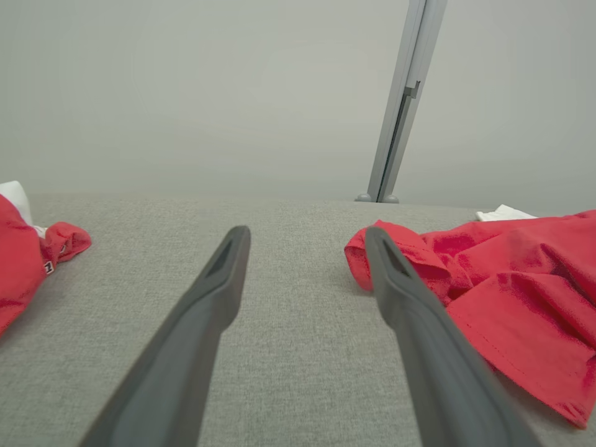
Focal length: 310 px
Need to know the nearer one: the surface at (x=284, y=135) or the surface at (x=218, y=210).

the surface at (x=218, y=210)

Need to know the nearer one: the surface at (x=102, y=319) or the surface at (x=541, y=428).

the surface at (x=541, y=428)

Need to know the nearer one: the surface at (x=289, y=339) or the surface at (x=383, y=287).

the surface at (x=383, y=287)

Where along the depth axis is the surface at (x=303, y=47), counting from the camera?

about 55.2 cm

